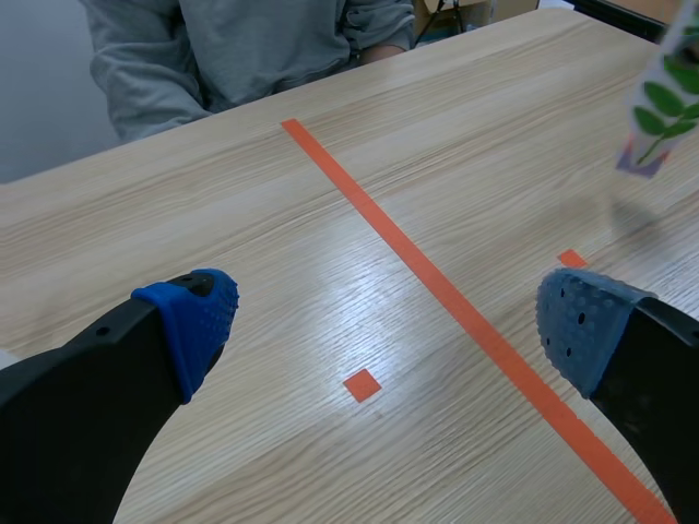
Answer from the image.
The spot at [424, 487] sits 27.2 cm from the camera.
The camera sees the spot at [56, 114] at a depth of 83.3 cm.
The camera sees the spot at [516, 112] at a depth of 50.6 cm.
The camera is separated from the spot at [120, 158] by 48.2 cm.
The estimated distance from the spot at [120, 158] to the spot at [591, 152] is 52.1 cm.
The vector from the spot at [319, 332] to the spot at [81, 432] has a length of 27.5 cm.
Between the spot at [319, 332] and the spot at [591, 152], the one more in the foreground is the spot at [319, 332].
The camera sees the spot at [81, 432] at a depth of 6.8 cm.
